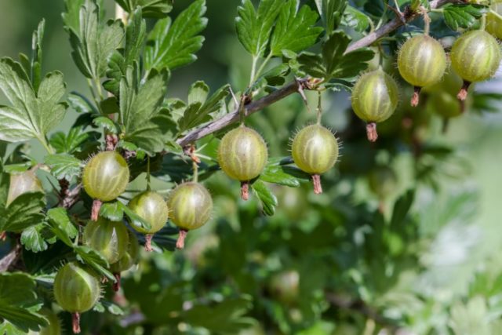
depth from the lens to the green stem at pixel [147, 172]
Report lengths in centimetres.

30.9

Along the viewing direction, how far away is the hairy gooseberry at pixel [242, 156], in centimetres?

30.9

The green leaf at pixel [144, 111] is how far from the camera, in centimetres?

28.9

